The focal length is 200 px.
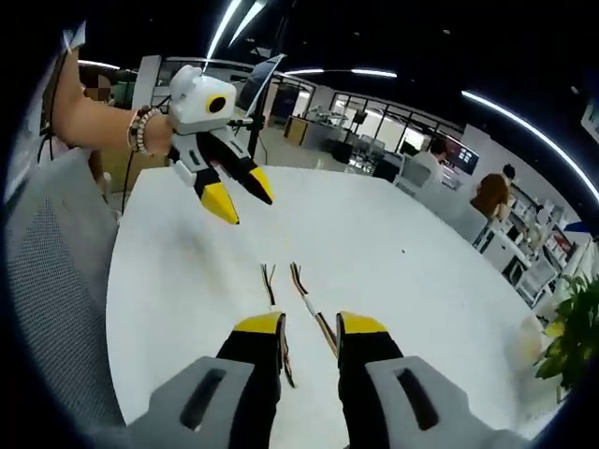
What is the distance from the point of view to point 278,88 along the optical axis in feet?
15.499

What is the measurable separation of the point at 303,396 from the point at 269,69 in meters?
0.771

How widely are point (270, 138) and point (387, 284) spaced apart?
494.4cm

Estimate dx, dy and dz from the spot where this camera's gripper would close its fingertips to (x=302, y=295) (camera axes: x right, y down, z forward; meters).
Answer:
(-0.016, 0.040, 0.140)

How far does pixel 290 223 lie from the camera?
413 millimetres

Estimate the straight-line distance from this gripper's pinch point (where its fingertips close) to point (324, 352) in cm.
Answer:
12.0

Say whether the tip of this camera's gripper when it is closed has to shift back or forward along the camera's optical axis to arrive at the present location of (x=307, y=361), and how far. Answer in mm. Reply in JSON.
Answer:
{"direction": "forward", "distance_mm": 60}

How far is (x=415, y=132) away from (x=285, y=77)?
4.245 m

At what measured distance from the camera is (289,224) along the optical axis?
1.335ft

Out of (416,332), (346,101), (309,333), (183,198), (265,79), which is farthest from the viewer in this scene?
(346,101)

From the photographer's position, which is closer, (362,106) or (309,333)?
(309,333)

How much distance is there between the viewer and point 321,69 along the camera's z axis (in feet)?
14.204

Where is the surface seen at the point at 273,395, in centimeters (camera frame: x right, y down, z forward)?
(-1.1, 5.8, 4.9)

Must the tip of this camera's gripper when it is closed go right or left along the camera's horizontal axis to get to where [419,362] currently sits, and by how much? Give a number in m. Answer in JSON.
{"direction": "right", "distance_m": 0.029}

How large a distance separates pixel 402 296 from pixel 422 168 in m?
1.917

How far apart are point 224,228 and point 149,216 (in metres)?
0.160

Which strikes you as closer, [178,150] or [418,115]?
[178,150]

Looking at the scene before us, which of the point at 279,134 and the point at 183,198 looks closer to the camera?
the point at 183,198

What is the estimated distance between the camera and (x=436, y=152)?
1785 mm

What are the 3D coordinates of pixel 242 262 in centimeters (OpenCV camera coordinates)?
(-9.6, 5.3, 28.5)

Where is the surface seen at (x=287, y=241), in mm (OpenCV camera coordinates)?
(-34, 26, 359)

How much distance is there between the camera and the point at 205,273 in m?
0.245

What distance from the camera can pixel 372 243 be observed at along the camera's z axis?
1.455ft

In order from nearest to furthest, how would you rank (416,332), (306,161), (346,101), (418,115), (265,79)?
(416,332) → (265,79) → (306,161) → (418,115) → (346,101)

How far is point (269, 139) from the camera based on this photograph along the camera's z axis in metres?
4.438

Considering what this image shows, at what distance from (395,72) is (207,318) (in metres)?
5.063

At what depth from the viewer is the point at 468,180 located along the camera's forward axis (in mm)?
3105
